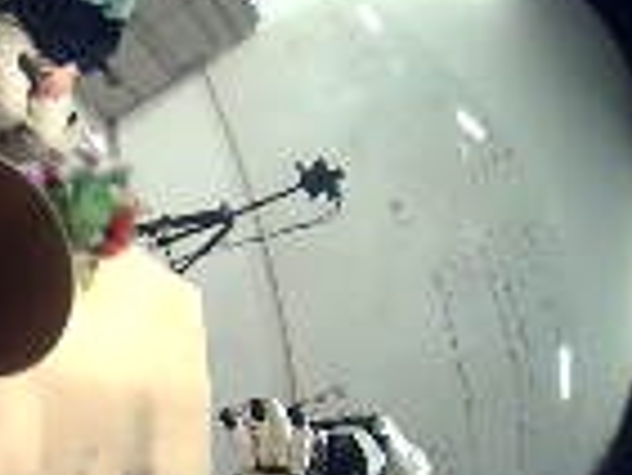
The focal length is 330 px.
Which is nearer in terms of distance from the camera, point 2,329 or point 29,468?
point 2,329

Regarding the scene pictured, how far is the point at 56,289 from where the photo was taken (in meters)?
0.13

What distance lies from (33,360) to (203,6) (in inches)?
91.49

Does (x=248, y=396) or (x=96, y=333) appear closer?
(x=96, y=333)

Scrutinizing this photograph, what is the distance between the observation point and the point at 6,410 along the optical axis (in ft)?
0.88

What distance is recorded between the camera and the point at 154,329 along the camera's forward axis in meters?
0.73

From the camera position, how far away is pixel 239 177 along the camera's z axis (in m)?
1.80

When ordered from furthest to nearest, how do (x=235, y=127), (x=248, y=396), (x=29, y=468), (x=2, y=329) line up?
(x=235, y=127) > (x=248, y=396) > (x=29, y=468) > (x=2, y=329)

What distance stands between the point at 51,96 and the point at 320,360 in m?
1.34

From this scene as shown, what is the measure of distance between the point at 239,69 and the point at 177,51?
445 millimetres

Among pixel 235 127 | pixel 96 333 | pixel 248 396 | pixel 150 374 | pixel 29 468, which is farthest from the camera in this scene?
pixel 235 127

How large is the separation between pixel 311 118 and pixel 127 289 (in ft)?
4.65

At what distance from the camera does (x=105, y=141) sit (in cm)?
208.1

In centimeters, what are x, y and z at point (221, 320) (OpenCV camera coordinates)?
(-37.6, 36.0, 149.2)

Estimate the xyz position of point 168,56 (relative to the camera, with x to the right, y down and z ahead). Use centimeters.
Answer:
(-82.7, -122.5, 200.0)

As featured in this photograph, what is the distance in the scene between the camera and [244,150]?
184.2 cm

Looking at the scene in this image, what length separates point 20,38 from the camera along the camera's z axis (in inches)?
25.39

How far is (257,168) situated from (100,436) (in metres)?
1.51

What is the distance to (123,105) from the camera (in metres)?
2.12

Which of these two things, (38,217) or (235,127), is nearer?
(38,217)

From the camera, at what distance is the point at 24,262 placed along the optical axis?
0.441 feet

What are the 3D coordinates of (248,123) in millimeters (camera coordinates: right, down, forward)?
(-327, -623, 1906)

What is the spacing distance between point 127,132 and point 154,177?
53.4 cm
